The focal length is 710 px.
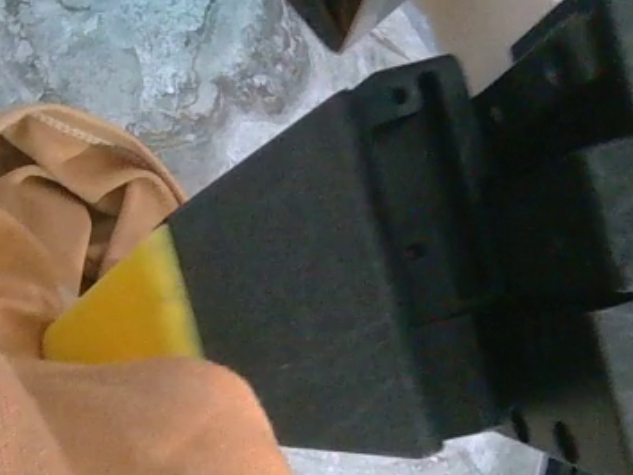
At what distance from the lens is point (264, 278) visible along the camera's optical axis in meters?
0.108

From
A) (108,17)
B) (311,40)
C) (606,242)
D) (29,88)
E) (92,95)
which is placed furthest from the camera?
(311,40)

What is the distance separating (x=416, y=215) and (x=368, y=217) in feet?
0.034

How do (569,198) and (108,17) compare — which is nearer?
(569,198)

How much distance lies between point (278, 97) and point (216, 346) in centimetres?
31.4

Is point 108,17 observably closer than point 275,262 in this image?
No

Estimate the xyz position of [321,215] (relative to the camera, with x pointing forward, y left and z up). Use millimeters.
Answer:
(109, -1, 3)

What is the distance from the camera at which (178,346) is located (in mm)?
106

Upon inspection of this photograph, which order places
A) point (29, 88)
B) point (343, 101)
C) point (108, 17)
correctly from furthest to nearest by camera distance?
point (108, 17), point (29, 88), point (343, 101)

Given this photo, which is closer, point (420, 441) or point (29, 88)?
point (420, 441)

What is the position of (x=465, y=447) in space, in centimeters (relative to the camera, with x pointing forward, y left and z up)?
(41.4, -8.8, -12.4)

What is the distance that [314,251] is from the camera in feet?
0.356

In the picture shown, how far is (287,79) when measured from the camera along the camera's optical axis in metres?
0.421

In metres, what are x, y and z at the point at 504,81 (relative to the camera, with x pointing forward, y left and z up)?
(0.116, -0.029, 0.024)

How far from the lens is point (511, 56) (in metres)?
0.123

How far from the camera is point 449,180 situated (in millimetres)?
118

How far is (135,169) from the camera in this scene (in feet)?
0.822

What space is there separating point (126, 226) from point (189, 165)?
0.096 metres

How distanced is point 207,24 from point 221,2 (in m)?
0.024

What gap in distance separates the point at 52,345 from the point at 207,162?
229 millimetres

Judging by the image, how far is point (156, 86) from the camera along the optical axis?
33.9 centimetres

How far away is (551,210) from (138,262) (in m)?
0.060

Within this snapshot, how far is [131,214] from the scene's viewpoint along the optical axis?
0.245 meters
